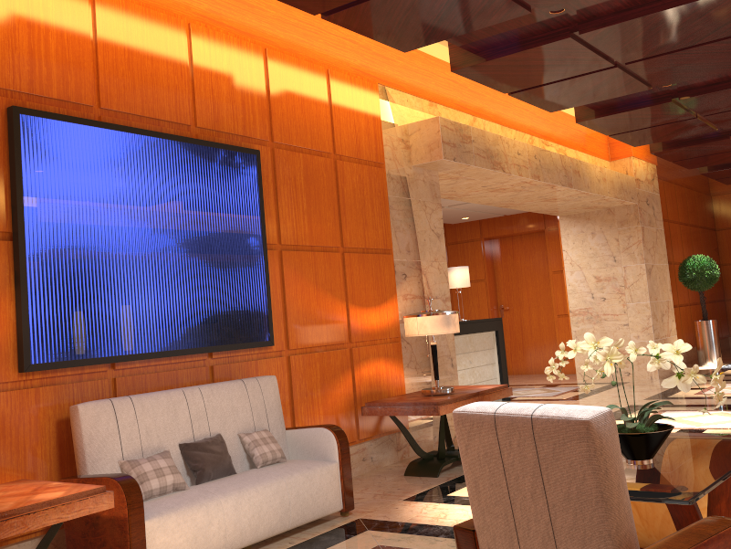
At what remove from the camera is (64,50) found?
15.5 ft

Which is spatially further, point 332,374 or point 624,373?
point 624,373

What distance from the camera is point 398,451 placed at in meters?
7.24

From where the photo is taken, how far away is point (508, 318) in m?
15.9

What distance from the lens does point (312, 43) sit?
6.80 m

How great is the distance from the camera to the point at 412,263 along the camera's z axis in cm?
777

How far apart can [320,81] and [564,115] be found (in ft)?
19.0

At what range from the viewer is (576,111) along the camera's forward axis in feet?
30.0

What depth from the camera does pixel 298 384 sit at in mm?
6162

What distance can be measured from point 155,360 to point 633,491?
300 cm

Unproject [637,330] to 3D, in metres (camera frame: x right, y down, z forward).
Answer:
(4.25, 0.87, 12.81)

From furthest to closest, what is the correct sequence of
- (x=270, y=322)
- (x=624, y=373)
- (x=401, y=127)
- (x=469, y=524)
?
1. (x=624, y=373)
2. (x=401, y=127)
3. (x=270, y=322)
4. (x=469, y=524)

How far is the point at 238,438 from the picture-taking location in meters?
5.13

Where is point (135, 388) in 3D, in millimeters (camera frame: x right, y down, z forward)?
(-1400, 694, 4914)

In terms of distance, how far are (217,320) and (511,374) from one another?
11.2m

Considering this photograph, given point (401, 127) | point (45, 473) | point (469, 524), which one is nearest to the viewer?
point (469, 524)

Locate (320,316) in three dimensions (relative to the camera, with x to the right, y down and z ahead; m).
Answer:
(-0.36, 0.33, 6.47)

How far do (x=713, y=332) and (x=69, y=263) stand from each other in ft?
40.8

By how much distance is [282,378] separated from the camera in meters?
6.02

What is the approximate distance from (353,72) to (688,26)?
2.79 metres

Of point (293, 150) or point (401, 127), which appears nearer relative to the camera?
point (293, 150)

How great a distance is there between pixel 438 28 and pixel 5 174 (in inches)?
122

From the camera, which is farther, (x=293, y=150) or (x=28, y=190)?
(x=293, y=150)
